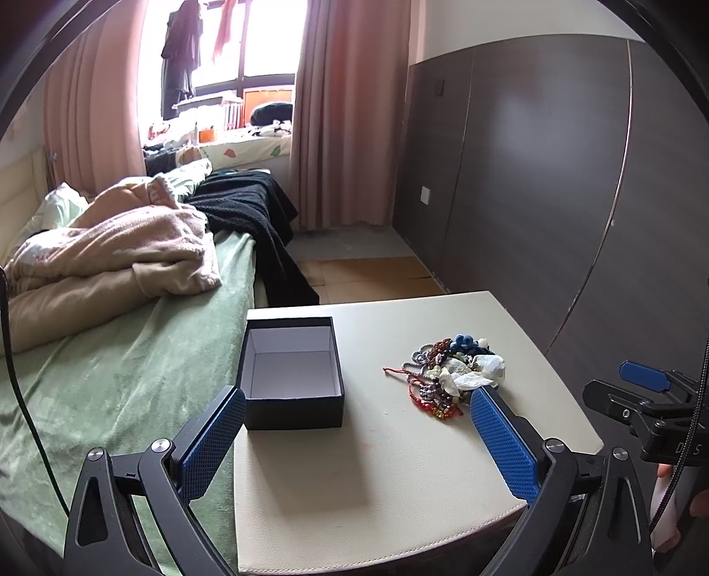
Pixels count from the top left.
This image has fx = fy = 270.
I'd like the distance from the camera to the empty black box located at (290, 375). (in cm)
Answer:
Somewhere near 31.5 cm.
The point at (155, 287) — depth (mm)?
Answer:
Its depth is about 377 mm.
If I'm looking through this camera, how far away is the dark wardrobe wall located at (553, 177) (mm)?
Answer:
Roughly 568 mm from the viewpoint.
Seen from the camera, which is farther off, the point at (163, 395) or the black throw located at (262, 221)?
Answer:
That's the black throw located at (262, 221).
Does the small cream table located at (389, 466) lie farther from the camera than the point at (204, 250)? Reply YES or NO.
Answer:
NO
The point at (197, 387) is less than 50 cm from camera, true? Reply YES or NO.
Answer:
YES
